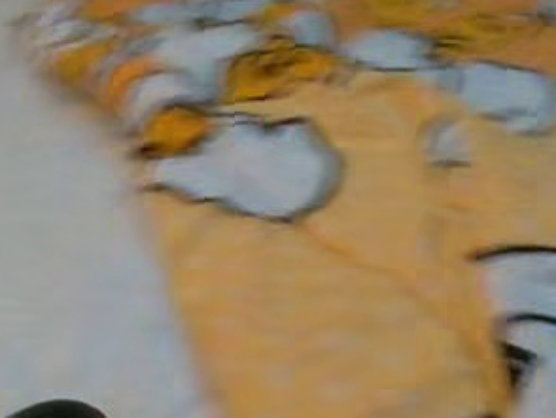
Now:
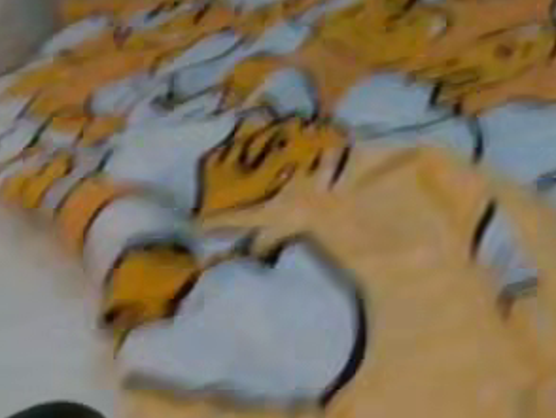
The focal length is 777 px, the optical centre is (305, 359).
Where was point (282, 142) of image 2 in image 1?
[301, 61]
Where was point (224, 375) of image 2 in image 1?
[225, 193]
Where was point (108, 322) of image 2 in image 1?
[135, 152]
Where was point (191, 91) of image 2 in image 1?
[225, 18]
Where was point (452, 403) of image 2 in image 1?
[387, 225]
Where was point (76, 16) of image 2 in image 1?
out of view
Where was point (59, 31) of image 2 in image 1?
out of view
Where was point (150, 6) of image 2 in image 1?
out of view
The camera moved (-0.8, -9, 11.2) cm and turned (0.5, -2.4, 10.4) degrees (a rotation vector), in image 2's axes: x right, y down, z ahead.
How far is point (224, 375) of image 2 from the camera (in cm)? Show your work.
Match in image 1: (225, 193)
Lens distortion: small
Corrected for the turn = (225, 193) rotated by (-0.5, 2.4, -10.4) degrees = (230, 215)
Disparity in y = 215 - 375 = -160 px
Pixels from centre = 215 - 359 = -144 px
Depth = (focal length * move down - pixels from centre * move ahead) / disparity = (777 * (-9) - (-144) * 11.2) / (-160) = (-6993 - (-1612.8)) / (-160) = -5380.2 / (-160) = 33.6 cm
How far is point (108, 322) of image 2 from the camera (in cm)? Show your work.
Match in image 1: (135, 152)
Lens distortion: small
Corrected for the turn = (135, 152) rotated by (-0.5, 2.4, -10.4) degrees = (136, 192)
Disparity in y = 192 - 322 = -130 px
Pixels from centre = 192 - 359 = -167 px
Depth = (focal length * move down - pixels from centre * move ahead) / disparity = (777 * (-9) - (-167) * 11.2) / (-130) = (-6993 - (-1870.4)) / (-130) = -5122.6 / (-130) = 39.4 cm
